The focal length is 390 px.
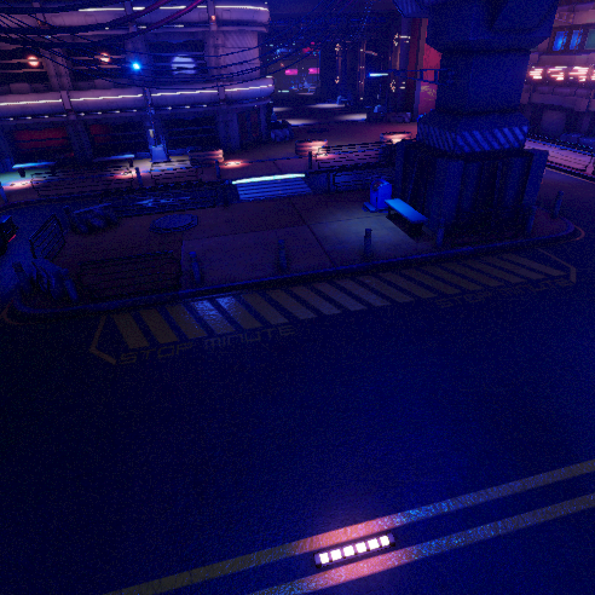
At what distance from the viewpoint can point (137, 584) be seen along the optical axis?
5635 mm

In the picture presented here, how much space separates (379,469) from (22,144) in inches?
1211

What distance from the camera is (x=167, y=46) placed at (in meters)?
24.7

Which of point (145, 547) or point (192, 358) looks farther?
point (192, 358)

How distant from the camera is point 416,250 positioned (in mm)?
13371

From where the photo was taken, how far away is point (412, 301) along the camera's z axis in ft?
36.5

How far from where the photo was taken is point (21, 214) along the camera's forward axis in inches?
752

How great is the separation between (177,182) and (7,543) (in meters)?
19.0

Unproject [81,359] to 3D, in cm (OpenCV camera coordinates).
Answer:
(-531, 150, 968)

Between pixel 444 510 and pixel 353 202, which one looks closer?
pixel 444 510

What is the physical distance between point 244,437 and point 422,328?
17.3 ft

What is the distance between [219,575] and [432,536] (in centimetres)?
313

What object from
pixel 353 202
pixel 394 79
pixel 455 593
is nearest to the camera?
pixel 455 593

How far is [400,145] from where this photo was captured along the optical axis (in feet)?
52.2

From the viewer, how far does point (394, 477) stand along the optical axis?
6.74 m

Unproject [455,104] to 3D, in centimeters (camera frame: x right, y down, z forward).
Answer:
(565, -692, 1341)

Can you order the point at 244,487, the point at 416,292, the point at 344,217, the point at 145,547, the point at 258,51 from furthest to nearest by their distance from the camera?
1. the point at 258,51
2. the point at 344,217
3. the point at 416,292
4. the point at 244,487
5. the point at 145,547

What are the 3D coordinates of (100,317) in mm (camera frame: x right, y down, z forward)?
(-5625, 542, 11192)

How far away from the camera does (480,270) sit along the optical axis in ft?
40.8

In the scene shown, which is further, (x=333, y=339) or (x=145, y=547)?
(x=333, y=339)

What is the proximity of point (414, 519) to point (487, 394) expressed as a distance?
3.24 m

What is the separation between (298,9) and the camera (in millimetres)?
31102

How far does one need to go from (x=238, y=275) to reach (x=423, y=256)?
20.5 feet
